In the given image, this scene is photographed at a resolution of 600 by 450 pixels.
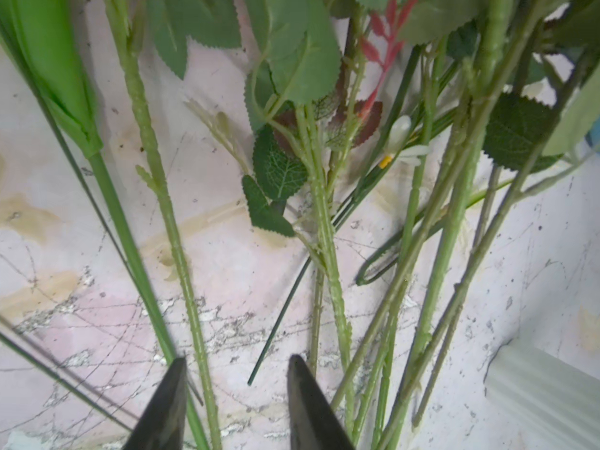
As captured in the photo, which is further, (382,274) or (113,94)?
(382,274)

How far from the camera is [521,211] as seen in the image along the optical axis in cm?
29.1

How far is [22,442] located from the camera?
0.124m

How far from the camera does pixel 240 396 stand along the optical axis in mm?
183

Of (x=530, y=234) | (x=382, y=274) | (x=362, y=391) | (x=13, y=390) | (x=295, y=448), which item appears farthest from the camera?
(x=530, y=234)

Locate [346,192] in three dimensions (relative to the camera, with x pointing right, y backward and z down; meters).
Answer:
(0.025, -0.188, -0.018)

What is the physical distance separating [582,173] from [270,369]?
0.317 meters

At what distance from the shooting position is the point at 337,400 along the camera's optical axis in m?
0.183

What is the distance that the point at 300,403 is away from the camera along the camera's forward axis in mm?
82

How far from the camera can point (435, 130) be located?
200mm

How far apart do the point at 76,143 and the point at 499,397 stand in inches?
14.14

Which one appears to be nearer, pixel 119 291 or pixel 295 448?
pixel 295 448

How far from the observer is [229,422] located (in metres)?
0.183

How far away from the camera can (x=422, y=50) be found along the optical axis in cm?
17.8

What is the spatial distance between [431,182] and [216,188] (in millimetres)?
144

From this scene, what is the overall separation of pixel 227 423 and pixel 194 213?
11.5cm

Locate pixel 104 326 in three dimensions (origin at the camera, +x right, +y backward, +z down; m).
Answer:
(-0.086, -0.131, 0.042)

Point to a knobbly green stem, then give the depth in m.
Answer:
(179,253), 0.132 m
